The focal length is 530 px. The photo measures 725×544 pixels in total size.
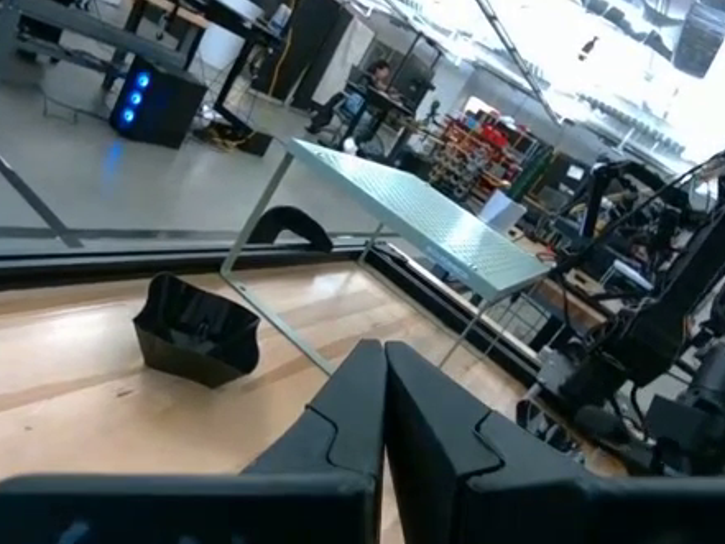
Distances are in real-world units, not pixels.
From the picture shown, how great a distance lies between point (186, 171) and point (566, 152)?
112.62 inches

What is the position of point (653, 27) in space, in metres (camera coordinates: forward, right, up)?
(3.695, 1.976, 1.669)

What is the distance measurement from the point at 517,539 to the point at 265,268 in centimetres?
56.6

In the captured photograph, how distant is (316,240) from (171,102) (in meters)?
3.242

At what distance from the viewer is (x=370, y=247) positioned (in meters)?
0.823

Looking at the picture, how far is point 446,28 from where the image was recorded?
4.373 m

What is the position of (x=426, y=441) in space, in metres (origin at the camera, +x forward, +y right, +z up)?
(0.072, 0.009, -0.023)

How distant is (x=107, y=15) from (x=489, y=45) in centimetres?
289.3

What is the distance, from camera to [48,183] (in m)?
2.363

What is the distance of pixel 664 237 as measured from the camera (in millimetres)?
1773

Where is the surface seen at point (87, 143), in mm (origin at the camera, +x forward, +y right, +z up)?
(2991, -1582, 738)

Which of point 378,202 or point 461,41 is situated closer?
point 378,202

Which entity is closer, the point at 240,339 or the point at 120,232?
the point at 240,339

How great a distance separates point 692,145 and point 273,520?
4742 millimetres

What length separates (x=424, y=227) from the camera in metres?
0.465

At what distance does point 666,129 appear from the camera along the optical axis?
158.44 inches

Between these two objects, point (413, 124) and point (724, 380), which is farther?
point (413, 124)

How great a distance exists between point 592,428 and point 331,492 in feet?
2.422

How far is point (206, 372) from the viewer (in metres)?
0.360

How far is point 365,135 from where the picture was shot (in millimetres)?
4463

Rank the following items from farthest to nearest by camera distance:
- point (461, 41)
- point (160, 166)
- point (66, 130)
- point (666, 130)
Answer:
point (461, 41)
point (666, 130)
point (160, 166)
point (66, 130)

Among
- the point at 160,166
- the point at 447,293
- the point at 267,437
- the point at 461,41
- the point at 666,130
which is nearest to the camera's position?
the point at 267,437

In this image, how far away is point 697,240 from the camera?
67.9 cm
